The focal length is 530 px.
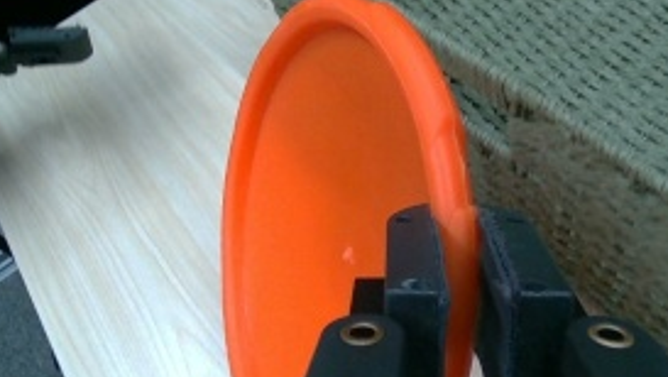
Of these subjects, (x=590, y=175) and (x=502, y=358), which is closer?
(x=502, y=358)

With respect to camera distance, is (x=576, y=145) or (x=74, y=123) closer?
(x=576, y=145)

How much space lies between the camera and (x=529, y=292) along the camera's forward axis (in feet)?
0.23

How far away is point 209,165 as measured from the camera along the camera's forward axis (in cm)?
39.5

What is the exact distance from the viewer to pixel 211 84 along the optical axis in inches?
17.38

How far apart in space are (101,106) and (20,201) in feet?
0.32

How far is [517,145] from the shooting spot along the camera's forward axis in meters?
0.22

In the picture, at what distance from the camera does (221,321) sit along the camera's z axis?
1.065 ft

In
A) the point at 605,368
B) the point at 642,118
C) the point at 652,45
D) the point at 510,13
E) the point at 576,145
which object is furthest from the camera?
the point at 510,13

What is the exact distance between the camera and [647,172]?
0.534 feet

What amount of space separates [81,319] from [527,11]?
367mm

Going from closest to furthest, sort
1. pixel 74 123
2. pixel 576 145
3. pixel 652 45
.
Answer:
pixel 576 145
pixel 652 45
pixel 74 123

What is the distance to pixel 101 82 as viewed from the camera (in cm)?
48.6

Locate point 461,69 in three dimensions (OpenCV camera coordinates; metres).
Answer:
(0.054, -0.050, 0.221)

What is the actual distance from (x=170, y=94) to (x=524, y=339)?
423 millimetres

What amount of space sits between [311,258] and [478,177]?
109 mm

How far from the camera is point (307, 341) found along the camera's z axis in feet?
0.72

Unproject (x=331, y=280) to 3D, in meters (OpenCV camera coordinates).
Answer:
(0.000, 0.036, 0.211)

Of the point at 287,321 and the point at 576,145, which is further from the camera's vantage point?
the point at 287,321

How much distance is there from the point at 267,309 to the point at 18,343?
50.14 inches

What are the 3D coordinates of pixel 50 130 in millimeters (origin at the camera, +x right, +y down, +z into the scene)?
(-232, -47, 472)

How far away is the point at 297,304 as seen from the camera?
227mm

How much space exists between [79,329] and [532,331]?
0.35 metres
